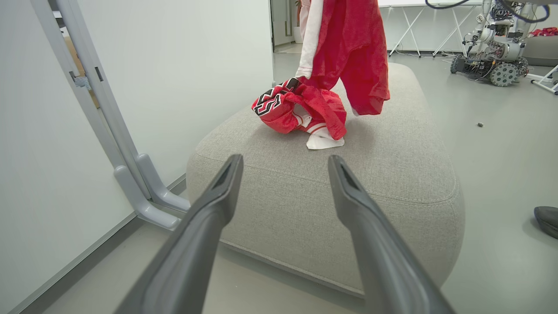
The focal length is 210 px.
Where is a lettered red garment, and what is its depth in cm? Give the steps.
Location: (273, 107)
Edge pixels: (255, 101), (345, 113)
Apparent span = √((345 − 255)² + (113 − 101)²) = 91 px
Physical span ≈ 17.2 cm
Depth = focal length × physical span ÷ apparent span = 210 × 17.2 ÷ 91 = 39.7 cm
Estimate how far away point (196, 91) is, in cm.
82.2
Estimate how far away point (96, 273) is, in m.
0.559
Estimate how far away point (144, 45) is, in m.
0.612
